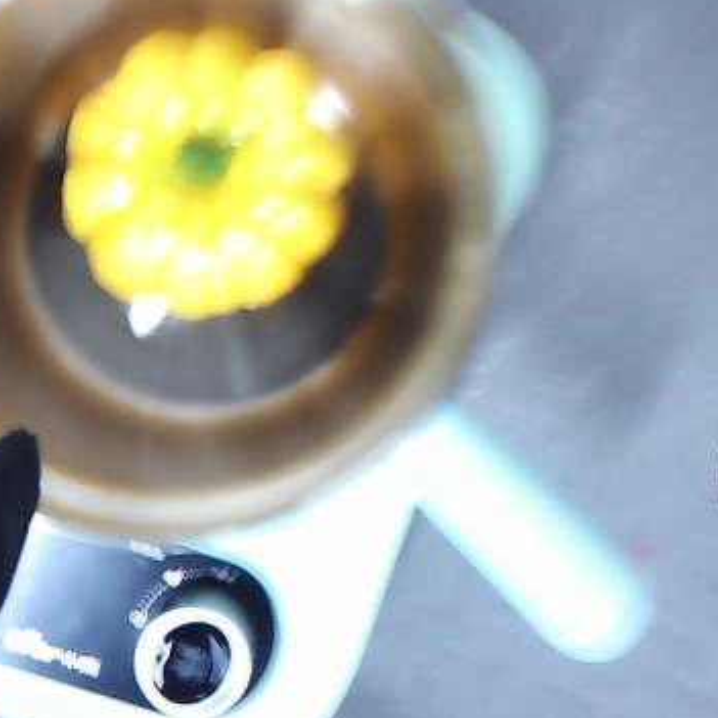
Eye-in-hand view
Prompt: Say whether the arm needs to shift left or right to align with the yellow pumpkin located at column 205, row 166.
Response: left

Prompt: Q: how far are the fingertips from the steamer located at column 422, row 340 (mm)? Just the number.
Response: 105

Prompt: What advance is still needed to bring the fingertips level with the yellow pumpkin located at column 205, row 166 (mm)? Just the number.
Response: 133

